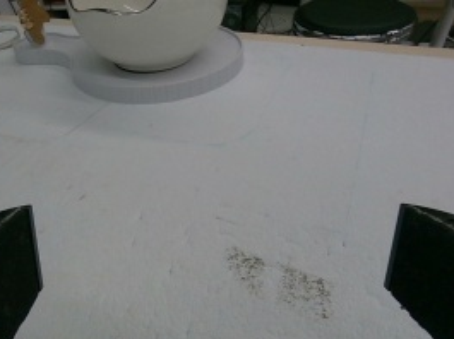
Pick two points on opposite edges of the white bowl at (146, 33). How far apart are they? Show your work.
True size ~ 10.5 cm
Edges: (81, 35), (209, 35)
Apparent size = 209 - 81 = 128 px
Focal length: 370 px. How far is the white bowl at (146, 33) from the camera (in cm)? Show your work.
Depth = focal length * true size / apparent size = 370 * 10.5 / 128 = 30.4 cm
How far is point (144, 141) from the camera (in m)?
0.27
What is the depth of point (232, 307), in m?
0.17
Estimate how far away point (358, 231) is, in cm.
19.0
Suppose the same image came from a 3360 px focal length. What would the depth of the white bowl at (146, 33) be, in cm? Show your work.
Depth = focal length * true size / apparent size = 3360 * 10.5 / 128 = 275.6 cm
